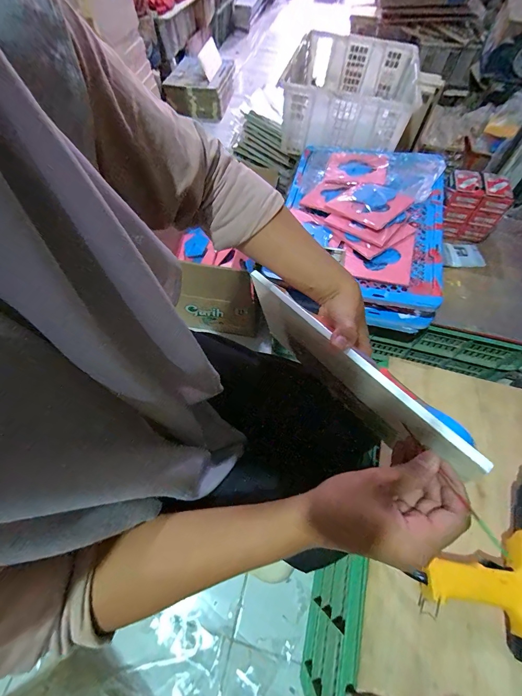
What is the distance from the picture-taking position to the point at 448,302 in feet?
2.28

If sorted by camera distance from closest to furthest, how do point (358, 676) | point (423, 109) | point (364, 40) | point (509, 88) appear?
point (358, 676)
point (364, 40)
point (423, 109)
point (509, 88)

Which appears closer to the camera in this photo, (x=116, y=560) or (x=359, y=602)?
(x=116, y=560)

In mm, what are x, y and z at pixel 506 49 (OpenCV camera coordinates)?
(1016, -1237, 1278)

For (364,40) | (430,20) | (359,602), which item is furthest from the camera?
(430,20)

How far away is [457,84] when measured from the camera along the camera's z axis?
5.190 ft

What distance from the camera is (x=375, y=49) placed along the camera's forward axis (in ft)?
3.35

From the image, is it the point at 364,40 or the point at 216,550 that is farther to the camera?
the point at 364,40

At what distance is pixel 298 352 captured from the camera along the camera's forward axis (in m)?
0.44

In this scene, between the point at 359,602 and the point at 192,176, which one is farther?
the point at 359,602

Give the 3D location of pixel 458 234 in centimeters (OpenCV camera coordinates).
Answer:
(50.4, -29.1, 78.6)

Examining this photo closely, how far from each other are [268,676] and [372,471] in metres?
0.65

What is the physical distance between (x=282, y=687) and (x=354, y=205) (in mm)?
1001

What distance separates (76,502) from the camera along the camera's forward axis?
18.6cm

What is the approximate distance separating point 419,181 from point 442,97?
147.9 cm

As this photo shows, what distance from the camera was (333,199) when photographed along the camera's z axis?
2.366 feet

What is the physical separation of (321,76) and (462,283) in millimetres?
982

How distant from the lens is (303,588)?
693mm

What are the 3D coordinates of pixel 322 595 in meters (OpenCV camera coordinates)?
(0.128, 0.510, 0.636)

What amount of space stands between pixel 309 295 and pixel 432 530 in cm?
27.4

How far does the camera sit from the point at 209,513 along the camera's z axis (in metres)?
0.28

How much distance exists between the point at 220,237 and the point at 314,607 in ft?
2.57

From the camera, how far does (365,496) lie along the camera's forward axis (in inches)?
9.27
